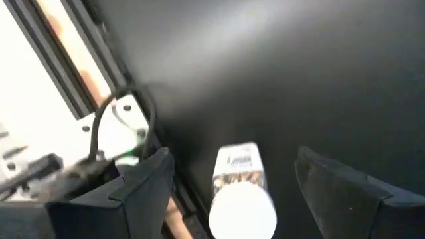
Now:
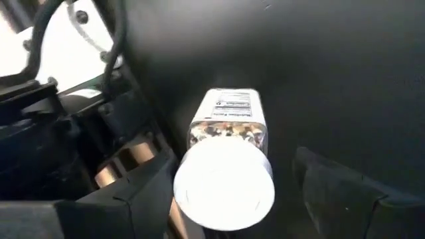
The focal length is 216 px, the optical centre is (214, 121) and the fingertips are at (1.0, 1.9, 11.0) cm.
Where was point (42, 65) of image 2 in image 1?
[98, 146]
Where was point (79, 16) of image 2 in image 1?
[125, 108]
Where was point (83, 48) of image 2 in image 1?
[120, 129]
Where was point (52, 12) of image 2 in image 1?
[105, 107]
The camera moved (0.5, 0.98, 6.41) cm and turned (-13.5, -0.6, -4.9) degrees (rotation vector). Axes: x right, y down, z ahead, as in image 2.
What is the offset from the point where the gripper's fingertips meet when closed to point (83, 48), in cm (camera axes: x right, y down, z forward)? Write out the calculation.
In image 1: (120, 129)
Lens distortion: small
Corrected for the turn = (120, 129) rotated by (13.5, 0.6, 4.9) degrees = (122, 69)
Shift in x = 122 - 83 = 39 px
Pixels from centre = 122 - 214 = -92 px
Depth = (focal length × move right - pixels from centre × move ahead) / shift = (216 × 0.5 - (-92) × 6.41) / 39 = (108 - (-589.72)) / 39 = 697.72 / 39 = 17.9 cm
Right of the camera ≈ -11.0 cm
Down from the camera ≈ -6.1 cm
From the fingertips = (right, down, depth) - fingertips = (-11.0, -6.1, 17.9) - (1.0, 1.9, 11.0) = (-12.0, -8.0, 6.9) cm
Between the fingers? no
